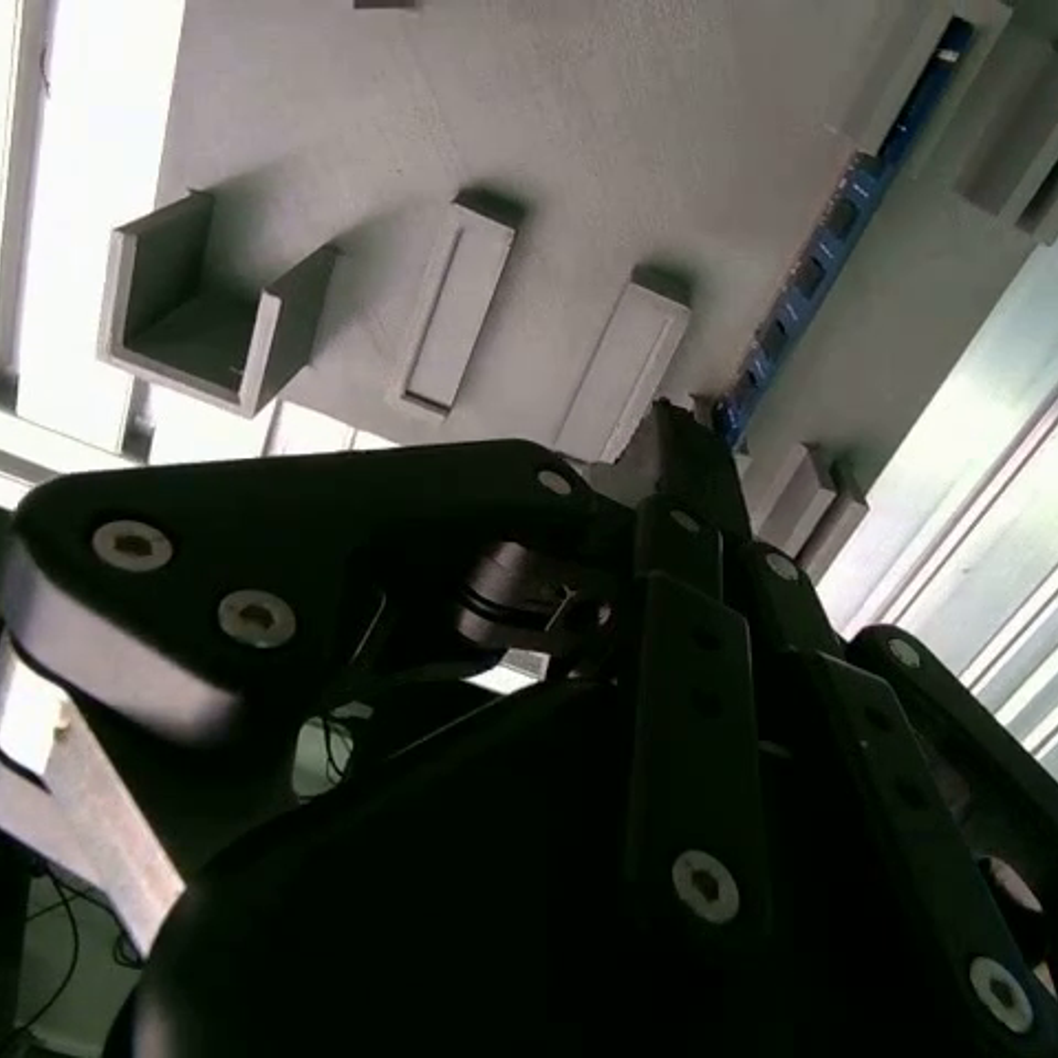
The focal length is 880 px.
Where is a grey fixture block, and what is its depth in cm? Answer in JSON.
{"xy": [472, 247], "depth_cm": 21.0}
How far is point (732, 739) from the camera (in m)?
0.080
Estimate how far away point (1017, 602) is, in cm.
27.9
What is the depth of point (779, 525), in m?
0.248
